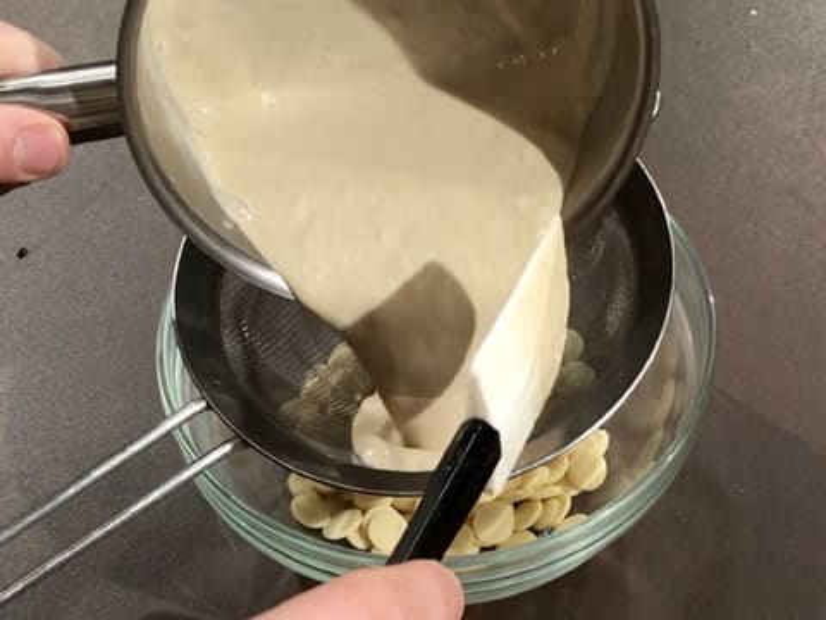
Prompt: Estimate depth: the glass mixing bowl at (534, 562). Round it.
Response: roughly 0.62 m

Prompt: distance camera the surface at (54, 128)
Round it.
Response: roughly 0.58 m

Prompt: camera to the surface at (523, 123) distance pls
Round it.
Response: roughly 0.60 m

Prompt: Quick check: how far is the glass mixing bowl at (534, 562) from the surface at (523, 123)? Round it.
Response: roughly 0.16 m

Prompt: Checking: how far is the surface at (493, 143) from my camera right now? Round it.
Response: roughly 0.60 m

